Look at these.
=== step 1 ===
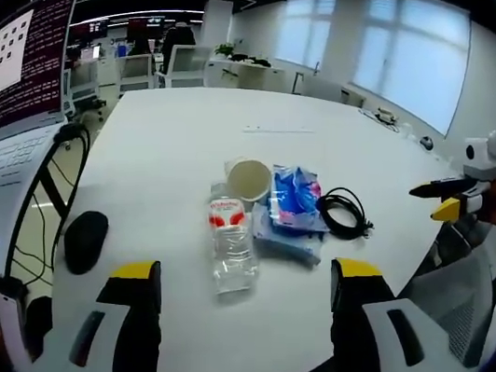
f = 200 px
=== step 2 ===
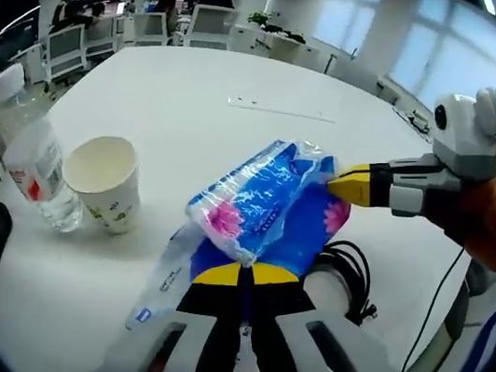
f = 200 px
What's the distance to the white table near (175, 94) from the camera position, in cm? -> 37.9cm
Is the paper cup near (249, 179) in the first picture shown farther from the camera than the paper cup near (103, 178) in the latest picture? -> Yes
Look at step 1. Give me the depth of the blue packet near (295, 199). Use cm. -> 32.3cm
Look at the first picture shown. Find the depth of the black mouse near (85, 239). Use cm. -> 19.5cm
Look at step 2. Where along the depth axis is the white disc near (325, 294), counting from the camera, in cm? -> 18.1cm
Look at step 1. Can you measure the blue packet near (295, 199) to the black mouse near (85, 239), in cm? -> 33.2cm
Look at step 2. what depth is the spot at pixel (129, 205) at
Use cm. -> 15.0cm
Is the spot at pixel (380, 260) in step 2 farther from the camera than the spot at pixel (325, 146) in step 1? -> No
